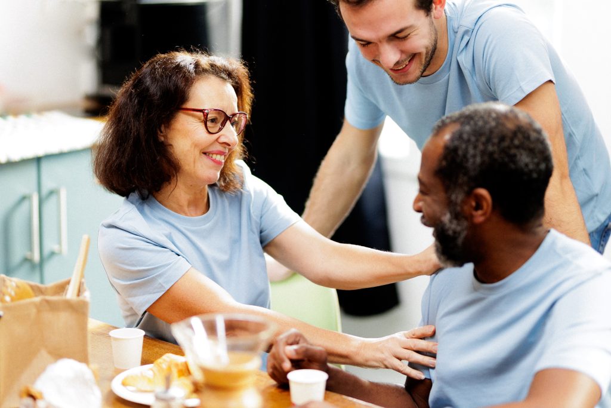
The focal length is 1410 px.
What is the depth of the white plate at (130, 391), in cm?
249.8
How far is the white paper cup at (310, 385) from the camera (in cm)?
247.7
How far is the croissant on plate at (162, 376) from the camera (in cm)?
252.2
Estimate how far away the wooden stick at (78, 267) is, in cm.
244.3
